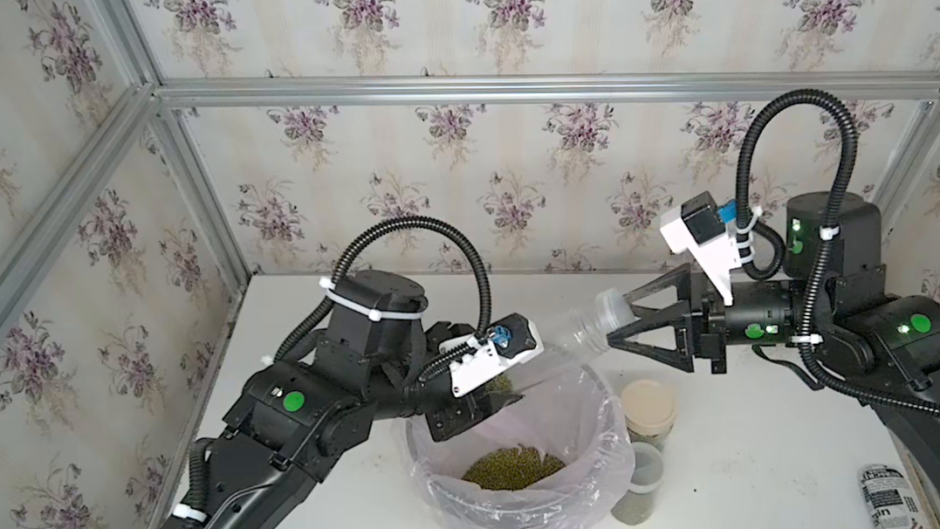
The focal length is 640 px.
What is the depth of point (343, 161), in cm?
108.9
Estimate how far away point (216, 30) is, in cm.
91.5
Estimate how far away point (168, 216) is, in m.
1.05
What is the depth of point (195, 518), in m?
0.41
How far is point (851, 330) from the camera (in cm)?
48.2
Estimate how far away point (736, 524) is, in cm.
91.8
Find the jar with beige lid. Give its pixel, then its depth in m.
(650, 415), 0.856 m
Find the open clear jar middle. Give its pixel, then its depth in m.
(634, 508), 0.903 m
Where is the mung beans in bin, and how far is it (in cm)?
(509, 469), 93.3 cm
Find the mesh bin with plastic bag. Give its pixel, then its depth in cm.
(515, 489), 66.1 cm
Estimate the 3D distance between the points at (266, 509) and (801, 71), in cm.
96.4
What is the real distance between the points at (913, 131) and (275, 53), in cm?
100.9
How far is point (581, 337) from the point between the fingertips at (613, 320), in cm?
3.8
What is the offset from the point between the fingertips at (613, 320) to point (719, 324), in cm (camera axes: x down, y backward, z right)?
0.5, 7.8, 7.8
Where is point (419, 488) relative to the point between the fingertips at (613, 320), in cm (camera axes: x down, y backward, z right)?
17.5, -6.2, -19.5
